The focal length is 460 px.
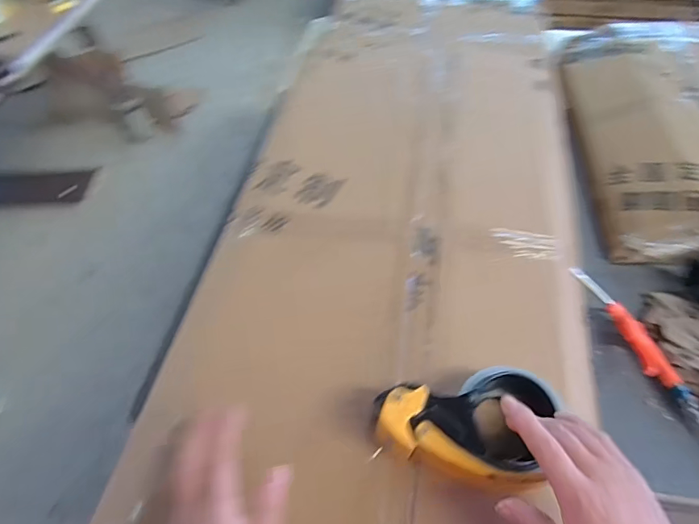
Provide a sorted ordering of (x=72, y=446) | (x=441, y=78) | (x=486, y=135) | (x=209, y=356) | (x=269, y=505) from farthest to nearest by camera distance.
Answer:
(x=72, y=446) → (x=441, y=78) → (x=486, y=135) → (x=209, y=356) → (x=269, y=505)

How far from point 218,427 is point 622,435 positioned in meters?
0.607

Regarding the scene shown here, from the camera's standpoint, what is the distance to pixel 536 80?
2.598 ft

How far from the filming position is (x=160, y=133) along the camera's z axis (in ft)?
7.315

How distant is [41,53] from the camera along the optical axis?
5.333 feet

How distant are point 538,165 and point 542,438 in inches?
18.46

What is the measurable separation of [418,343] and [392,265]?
110 mm

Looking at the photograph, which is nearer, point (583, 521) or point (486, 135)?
point (583, 521)

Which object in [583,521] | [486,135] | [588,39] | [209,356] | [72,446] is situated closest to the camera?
[583,521]

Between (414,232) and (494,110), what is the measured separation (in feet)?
0.979

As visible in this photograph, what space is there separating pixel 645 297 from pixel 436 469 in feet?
1.807

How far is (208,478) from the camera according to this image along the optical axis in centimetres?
33.3

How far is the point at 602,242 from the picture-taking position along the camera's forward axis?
2.809 ft

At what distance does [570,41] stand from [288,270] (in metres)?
1.062

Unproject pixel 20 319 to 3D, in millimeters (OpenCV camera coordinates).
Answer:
(-1053, 183, 1610)

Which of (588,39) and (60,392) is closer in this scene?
(588,39)

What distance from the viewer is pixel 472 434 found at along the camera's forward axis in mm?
380

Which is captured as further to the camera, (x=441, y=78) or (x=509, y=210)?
(x=441, y=78)

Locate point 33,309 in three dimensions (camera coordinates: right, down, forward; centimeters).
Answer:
(-103.0, 15.5, 163.5)

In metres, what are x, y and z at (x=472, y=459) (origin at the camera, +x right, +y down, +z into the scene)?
(0.101, 0.158, 0.368)

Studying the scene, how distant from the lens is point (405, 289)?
0.530 metres

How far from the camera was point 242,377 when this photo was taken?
50.9 centimetres

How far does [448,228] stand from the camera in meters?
0.585
